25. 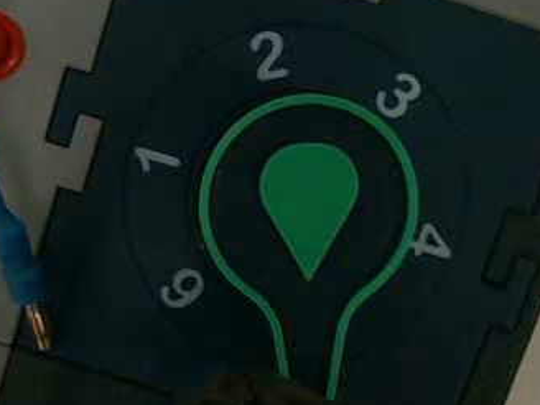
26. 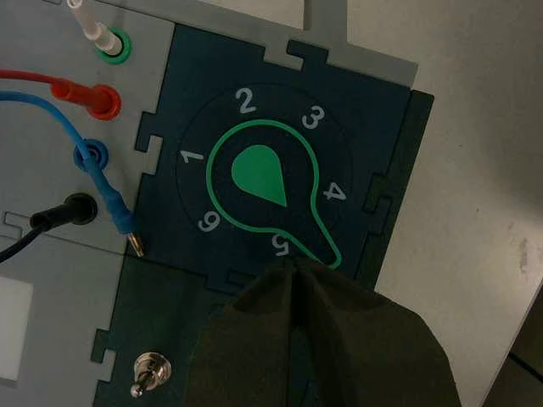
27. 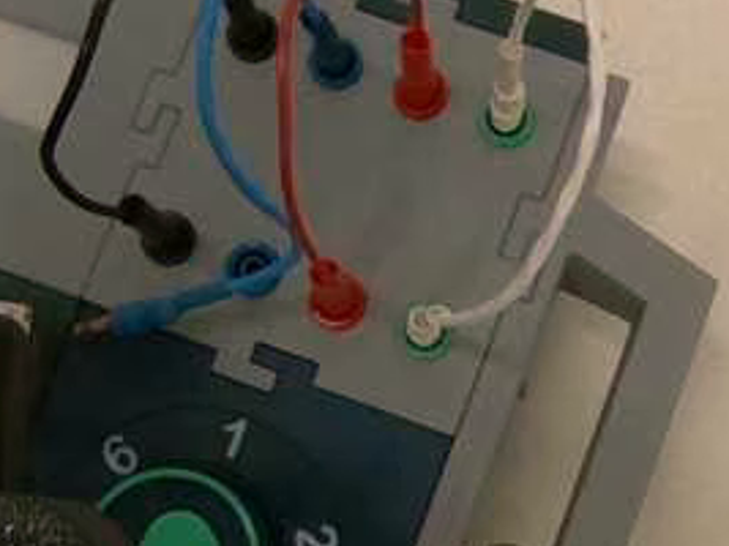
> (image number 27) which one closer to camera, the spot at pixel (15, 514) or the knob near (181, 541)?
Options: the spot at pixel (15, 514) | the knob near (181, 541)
the spot at pixel (15, 514)
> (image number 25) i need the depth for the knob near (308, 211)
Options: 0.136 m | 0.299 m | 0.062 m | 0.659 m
0.136 m
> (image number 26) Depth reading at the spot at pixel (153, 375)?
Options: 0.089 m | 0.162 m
0.162 m
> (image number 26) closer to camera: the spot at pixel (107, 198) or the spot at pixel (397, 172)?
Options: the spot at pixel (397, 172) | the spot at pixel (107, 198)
the spot at pixel (107, 198)
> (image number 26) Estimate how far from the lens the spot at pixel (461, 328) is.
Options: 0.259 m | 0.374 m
0.259 m
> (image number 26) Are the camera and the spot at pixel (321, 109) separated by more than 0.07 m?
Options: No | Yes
Yes
